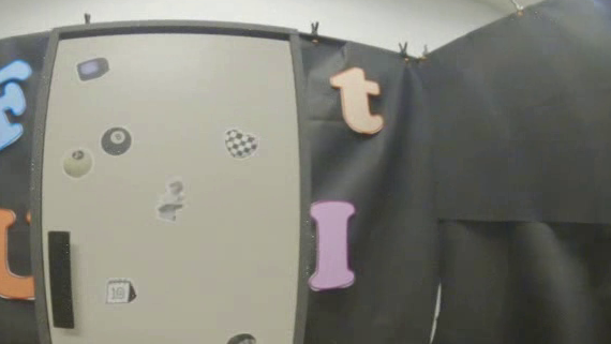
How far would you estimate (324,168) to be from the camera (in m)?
1.150

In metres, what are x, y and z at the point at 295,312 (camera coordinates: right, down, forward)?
(-0.006, 0.226, 0.457)

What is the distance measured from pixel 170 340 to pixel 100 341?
0.102m

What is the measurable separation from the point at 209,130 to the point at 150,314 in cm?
30.3

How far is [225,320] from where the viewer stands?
0.420 m

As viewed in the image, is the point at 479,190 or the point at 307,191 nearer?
the point at 307,191

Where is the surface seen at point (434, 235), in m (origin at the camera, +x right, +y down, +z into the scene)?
(0.480, 0.227, 1.169)

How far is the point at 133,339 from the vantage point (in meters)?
0.369

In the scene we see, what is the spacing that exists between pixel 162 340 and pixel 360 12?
158.2 centimetres

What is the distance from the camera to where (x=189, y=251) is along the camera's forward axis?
0.422 m

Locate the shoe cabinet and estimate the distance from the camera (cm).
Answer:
(182,277), 41.2 cm

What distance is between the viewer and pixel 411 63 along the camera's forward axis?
1292 millimetres

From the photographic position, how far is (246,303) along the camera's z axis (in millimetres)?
435

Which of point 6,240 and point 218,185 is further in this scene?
point 6,240

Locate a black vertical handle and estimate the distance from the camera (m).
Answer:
(59, 279), 0.346 m

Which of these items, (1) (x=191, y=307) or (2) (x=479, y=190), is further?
(2) (x=479, y=190)

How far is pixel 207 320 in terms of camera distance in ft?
1.350

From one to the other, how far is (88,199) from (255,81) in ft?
1.015

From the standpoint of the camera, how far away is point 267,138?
49.0 centimetres
